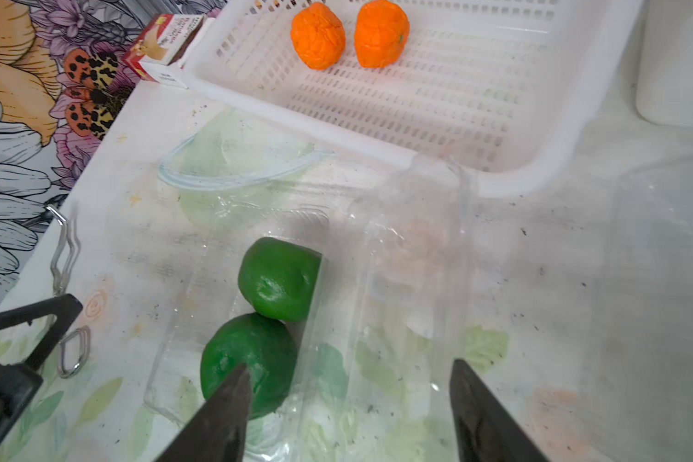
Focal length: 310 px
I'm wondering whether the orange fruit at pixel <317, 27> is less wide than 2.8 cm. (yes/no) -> no
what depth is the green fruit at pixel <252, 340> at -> roughly 22.6 cm
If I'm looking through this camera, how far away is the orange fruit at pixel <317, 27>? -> roughly 35.3 cm
